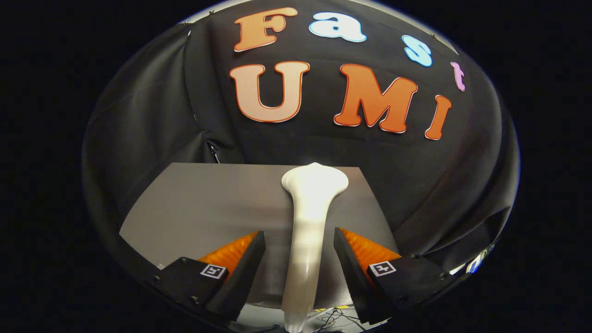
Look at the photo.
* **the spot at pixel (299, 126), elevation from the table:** 0.0 inches
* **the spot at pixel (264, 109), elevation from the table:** 3.2 inches
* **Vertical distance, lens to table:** 8.2 inches
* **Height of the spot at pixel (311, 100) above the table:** 5.2 inches
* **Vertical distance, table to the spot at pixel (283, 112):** 2.7 inches
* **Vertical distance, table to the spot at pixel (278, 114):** 2.2 inches
